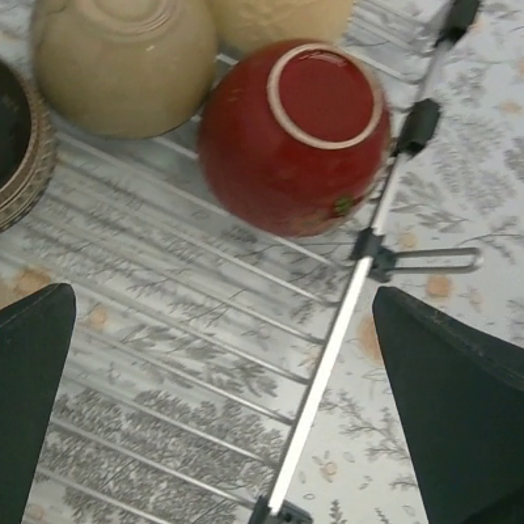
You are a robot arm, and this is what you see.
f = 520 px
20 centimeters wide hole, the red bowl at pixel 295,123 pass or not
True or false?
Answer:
true
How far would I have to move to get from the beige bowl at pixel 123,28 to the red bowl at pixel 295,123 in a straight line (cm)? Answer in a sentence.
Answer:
The beige bowl at pixel 123,28 and the red bowl at pixel 295,123 sit about 9.6 centimeters from each other.
